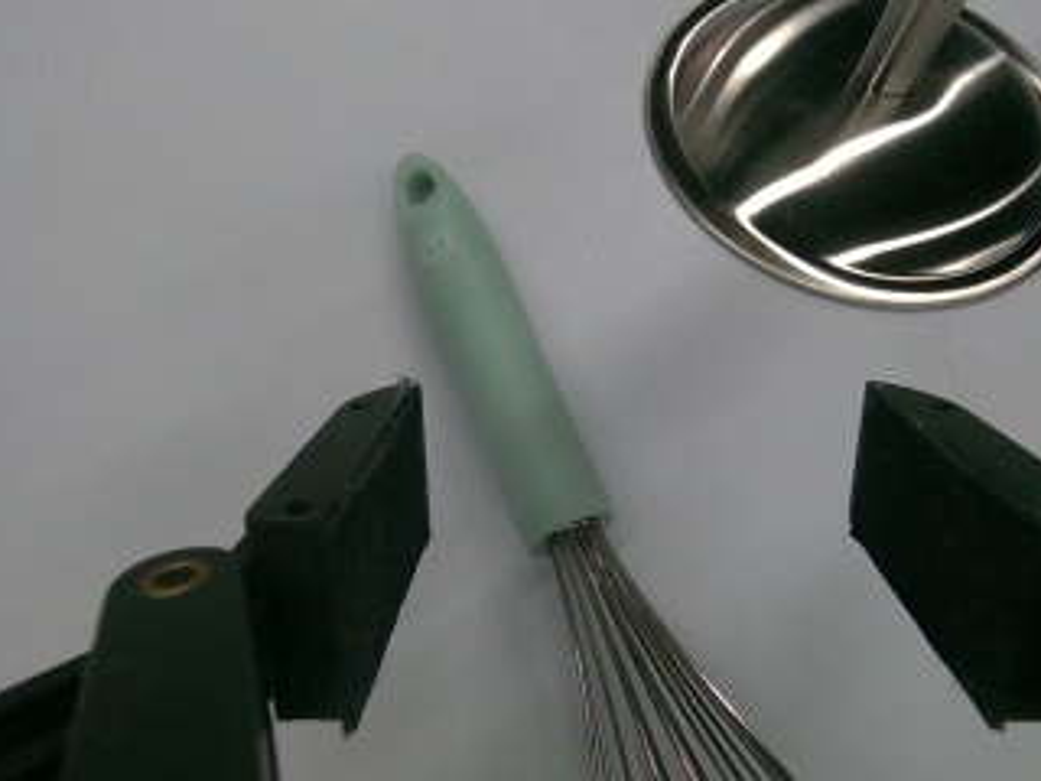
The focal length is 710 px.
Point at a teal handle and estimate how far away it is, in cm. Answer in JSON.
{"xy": [548, 476], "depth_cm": 15.7}
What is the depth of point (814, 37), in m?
0.242
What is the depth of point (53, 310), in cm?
19.9
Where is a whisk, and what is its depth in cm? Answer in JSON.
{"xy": [668, 730], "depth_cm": 15.5}
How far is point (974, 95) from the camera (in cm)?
23.4
